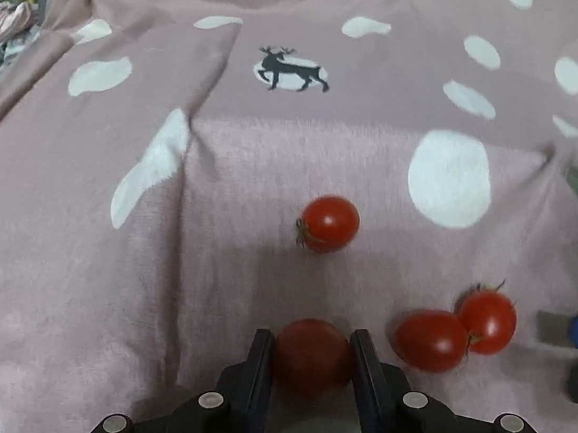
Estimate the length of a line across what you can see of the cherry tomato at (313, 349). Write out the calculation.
Real size ≈ 2.8 cm
Edge pixels: (313, 318), (313, 397)
Apparent size = 397 - 318 = 79 px
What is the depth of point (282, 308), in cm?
14.0
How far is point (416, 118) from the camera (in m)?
0.249
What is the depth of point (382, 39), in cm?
34.4
